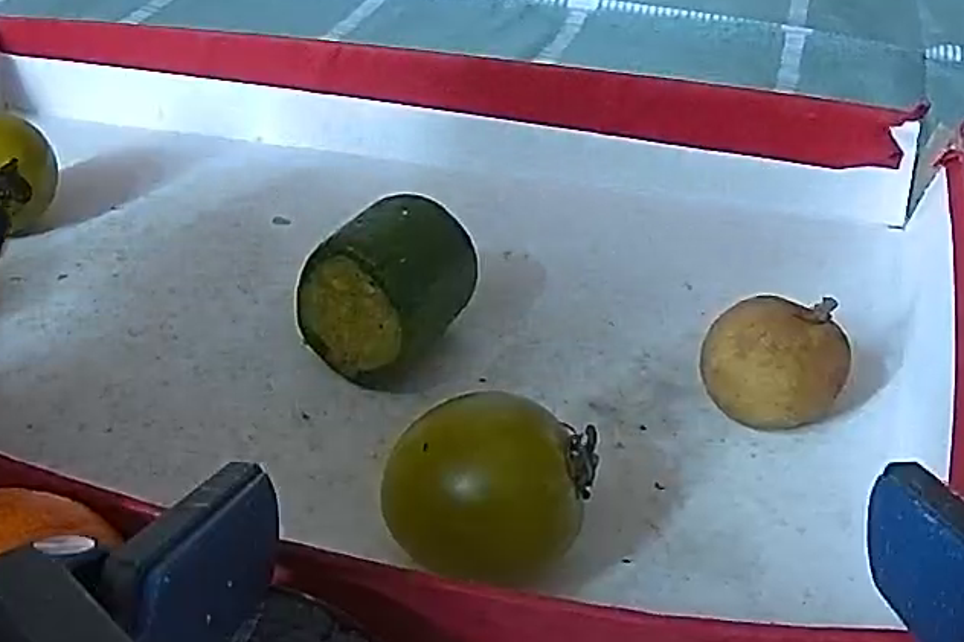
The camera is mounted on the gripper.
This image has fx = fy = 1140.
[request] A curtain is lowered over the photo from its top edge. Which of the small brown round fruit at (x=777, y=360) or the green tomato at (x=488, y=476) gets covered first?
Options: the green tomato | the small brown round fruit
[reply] the small brown round fruit
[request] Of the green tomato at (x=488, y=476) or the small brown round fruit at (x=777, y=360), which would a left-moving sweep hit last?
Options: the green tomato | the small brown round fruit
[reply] the green tomato
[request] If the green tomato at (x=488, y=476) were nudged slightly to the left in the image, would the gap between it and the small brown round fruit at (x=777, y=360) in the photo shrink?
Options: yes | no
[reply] no
